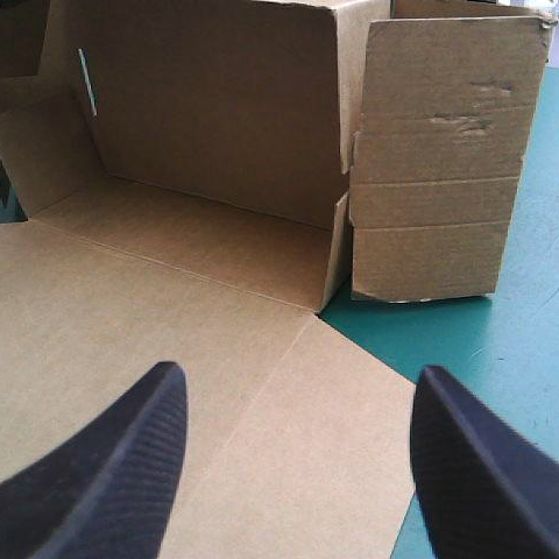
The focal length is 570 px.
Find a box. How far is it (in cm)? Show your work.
Location: (441, 134)
Edges: (355, 141), (521, 165)
Apparent size = √((521 − 355)² + (165 − 141)²) = 168 px
Physical size ≈ 10.3 cm
Depth = focal length × physical size ÷ apparent size = 570 × 10.3 ÷ 168 = 34.9 cm
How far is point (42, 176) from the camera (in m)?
0.498
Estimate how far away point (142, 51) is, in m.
0.445
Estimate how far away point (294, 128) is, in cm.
43.3
